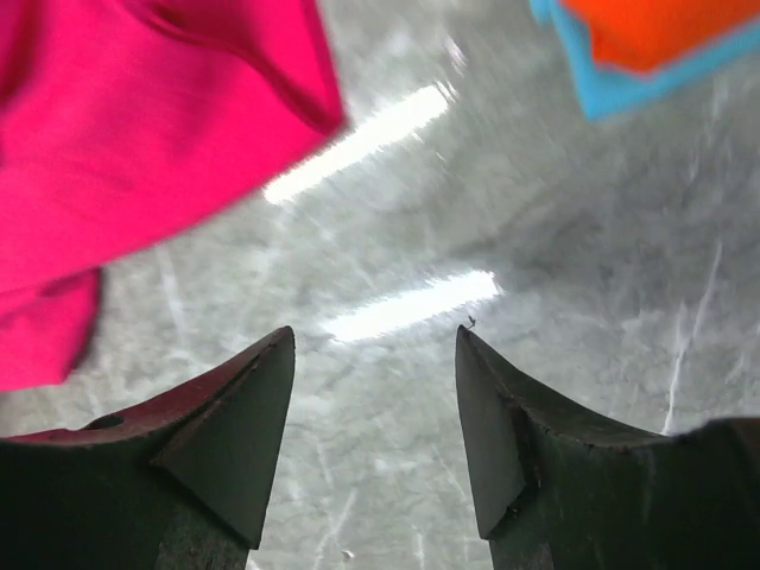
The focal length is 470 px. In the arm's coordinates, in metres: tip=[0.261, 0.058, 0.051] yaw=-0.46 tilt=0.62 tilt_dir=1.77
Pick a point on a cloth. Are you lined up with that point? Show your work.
Cloth: at (637, 36)
Where the gripper would land if lowered straight down: (420, 291)
Offset right in the image ~ 0.062 m
Offset up in the image ~ 0.085 m
Image right, in the arm's axes = (cos(yaw), sin(yaw)) = (cos(-0.46), sin(-0.46)) = (0.896, -0.444)
Image up, in the arm's axes = (-sin(yaw), cos(yaw)) = (0.444, 0.896)
Move = offset right * image right + offset up * image up = 0.062 * (0.896, -0.444) + 0.085 * (0.444, 0.896) = (0.093, 0.049) m
Target = tip + move = (0.261, 0.058) + (0.093, 0.049) = (0.354, 0.107) m
Length of the move = sqrt(0.093**2 + 0.049**2) = 0.105 m
Lined up (within 0.02 m)? 0.105 >= 0.02, so no
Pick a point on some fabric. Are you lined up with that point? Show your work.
Fabric: at (149, 109)
Where the gripper would land if lowered straight down: (420, 291)
Offset right in the image ~ -0.107 m
Offset up in the image ~ 0.067 m
Image right, in the arm's axes = (cos(yaw), sin(yaw)) = (cos(-0.46), sin(-0.46)) = (0.896, -0.444)
Image up, in the arm's axes = (-sin(yaw), cos(yaw)) = (0.444, 0.896)
Move = offset right * image right + offset up * image up = -0.107 * (0.896, -0.444) + 0.067 * (0.444, 0.896) = (-0.066, 0.108) m
Target = tip + move = (0.261, 0.058) + (-0.066, 0.108) = (0.195, 0.166) m
Length of the move = sqrt((-0.066)**2 + 0.108**2) = 0.127 m
Lined up (within 0.02 m)? 0.127 >= 0.02, so no
